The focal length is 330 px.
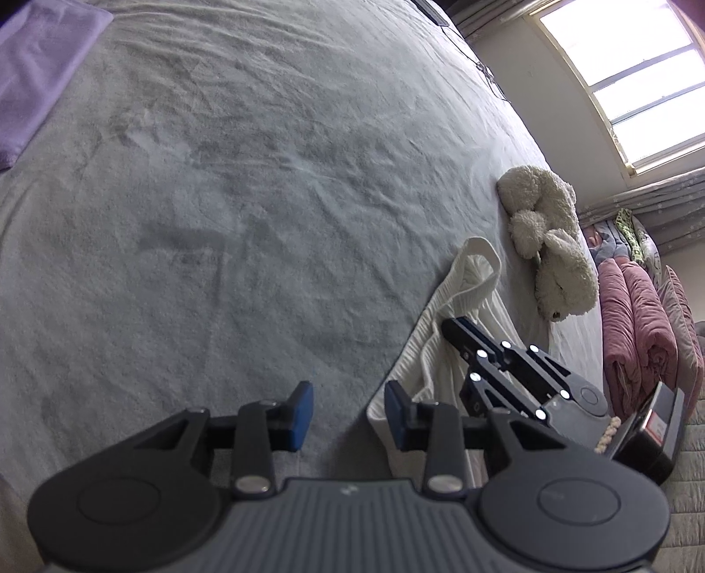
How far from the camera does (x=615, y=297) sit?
98.6cm

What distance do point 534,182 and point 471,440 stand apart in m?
0.53

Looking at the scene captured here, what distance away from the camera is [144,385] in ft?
0.40

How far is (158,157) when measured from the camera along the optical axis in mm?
151

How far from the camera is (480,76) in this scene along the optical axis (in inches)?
34.74

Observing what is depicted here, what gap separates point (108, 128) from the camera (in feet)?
0.43

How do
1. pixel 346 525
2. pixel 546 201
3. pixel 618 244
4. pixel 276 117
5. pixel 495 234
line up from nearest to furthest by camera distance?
1. pixel 346 525
2. pixel 276 117
3. pixel 495 234
4. pixel 546 201
5. pixel 618 244

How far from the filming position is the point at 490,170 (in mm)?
489

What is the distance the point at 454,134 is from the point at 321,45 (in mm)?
242

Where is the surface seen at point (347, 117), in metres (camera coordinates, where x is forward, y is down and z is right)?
(0.272, -0.182, 0.000)

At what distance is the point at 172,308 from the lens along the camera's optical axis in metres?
0.14

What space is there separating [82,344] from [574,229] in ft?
2.07

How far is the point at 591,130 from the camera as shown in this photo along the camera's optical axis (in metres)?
1.57

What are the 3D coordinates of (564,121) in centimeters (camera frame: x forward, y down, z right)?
(164.5, -132.2, 151.2)

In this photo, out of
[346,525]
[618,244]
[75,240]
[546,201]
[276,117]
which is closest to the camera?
[346,525]

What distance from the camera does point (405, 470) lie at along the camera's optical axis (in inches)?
7.50

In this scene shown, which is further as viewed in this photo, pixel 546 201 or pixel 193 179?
pixel 546 201

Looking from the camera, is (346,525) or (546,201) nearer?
(346,525)

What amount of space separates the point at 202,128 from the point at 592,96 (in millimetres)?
2637

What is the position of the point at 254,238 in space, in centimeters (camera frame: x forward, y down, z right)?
(17.9, -4.1, -5.3)

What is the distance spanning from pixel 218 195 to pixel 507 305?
0.35 meters

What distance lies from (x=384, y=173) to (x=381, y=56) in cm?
27.2

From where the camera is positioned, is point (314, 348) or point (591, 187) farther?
point (591, 187)
